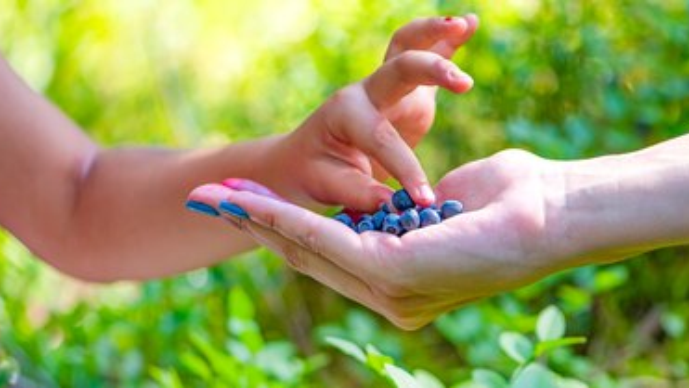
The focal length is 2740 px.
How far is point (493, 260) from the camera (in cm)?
125.8
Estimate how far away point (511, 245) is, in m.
1.258
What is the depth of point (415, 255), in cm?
124.9
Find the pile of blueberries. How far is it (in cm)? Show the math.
Pixel: (400, 216)
Edge pixels: (333, 218), (461, 208)
Span in pixels = √((461 - 333)² + (218 - 208)²) = 128 px
Actual span ≈ 6.0 cm
Depth = focal length · actual span / span in pixels = 2740 · 6.0 / 128 = 128.4 cm
